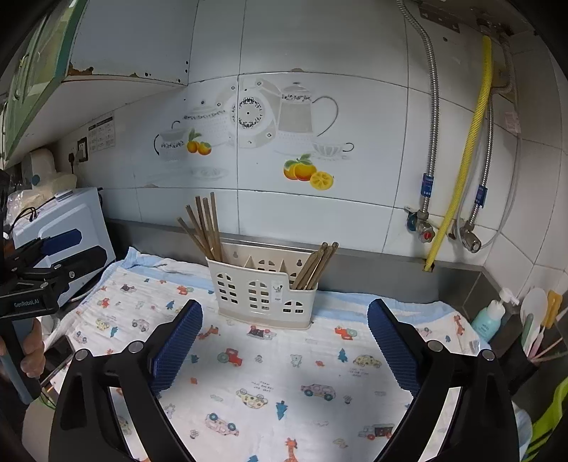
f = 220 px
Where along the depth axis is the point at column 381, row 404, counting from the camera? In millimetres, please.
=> 254 millimetres
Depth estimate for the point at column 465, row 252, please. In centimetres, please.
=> 40 centimetres
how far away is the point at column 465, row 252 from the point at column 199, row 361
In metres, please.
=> 0.64 metres
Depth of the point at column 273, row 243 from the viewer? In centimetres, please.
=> 48 centimetres
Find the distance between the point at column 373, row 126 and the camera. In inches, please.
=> 13 inches
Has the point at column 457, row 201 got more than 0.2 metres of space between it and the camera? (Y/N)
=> Y
